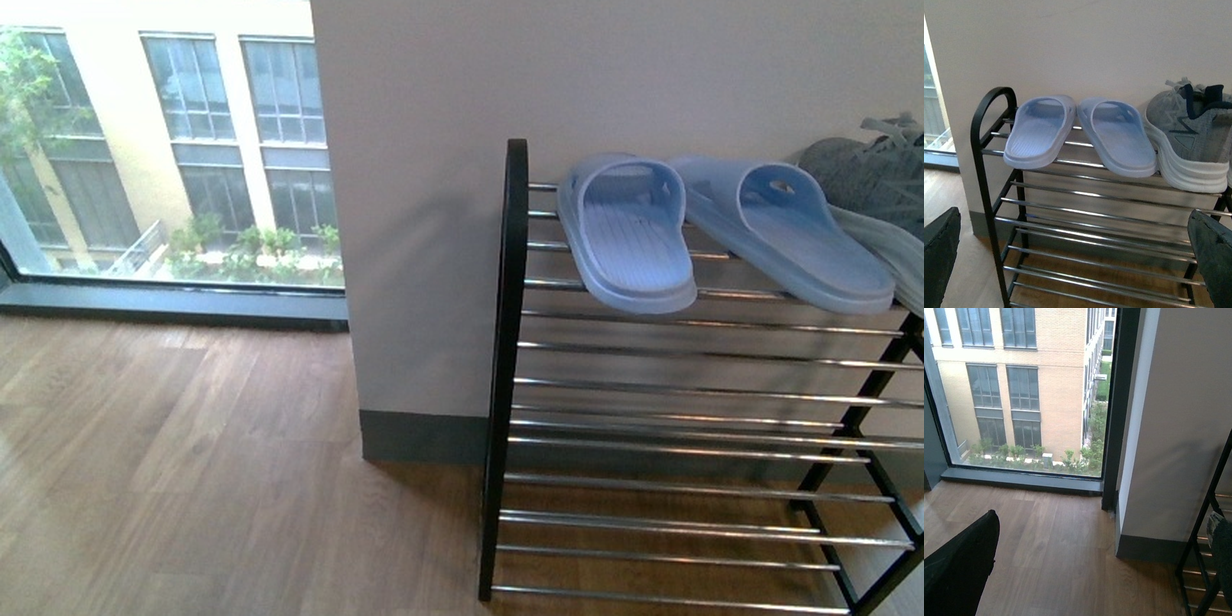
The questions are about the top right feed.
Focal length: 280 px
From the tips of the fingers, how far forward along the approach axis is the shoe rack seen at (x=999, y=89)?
376 millimetres
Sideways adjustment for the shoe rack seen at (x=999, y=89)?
97 millimetres to the left
